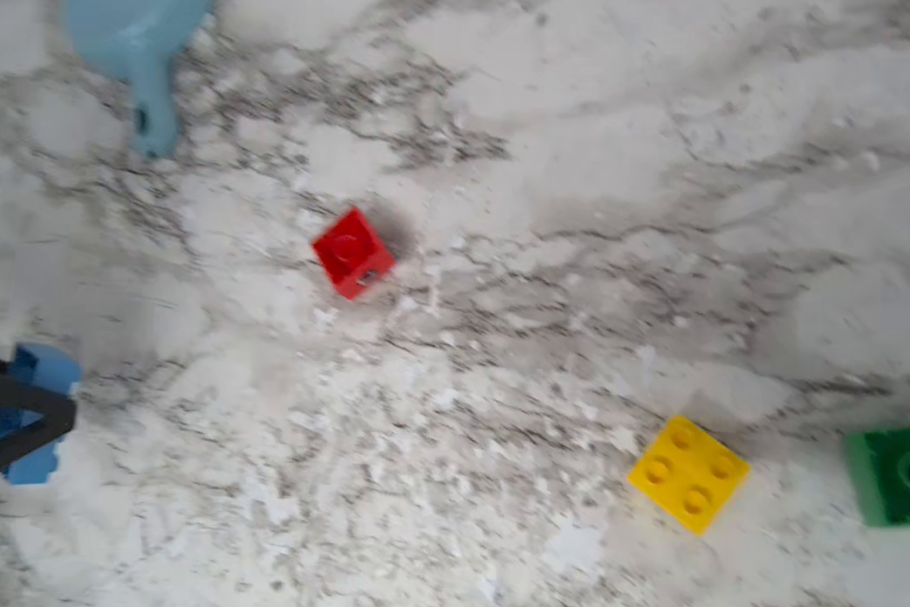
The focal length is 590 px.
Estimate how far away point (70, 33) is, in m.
0.432
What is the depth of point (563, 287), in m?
0.279
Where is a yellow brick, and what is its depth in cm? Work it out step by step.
Pixel: (689, 473)
Edge pixels: (662, 508), (714, 439)
Span in pixels = √((714 − 662)² + (508 − 439)²) = 86 px
Physical span ≈ 3.2 cm
Depth = focal length × physical span ÷ span in pixels = 590 × 3.2 ÷ 86 = 22.0 cm
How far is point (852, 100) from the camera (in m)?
0.251
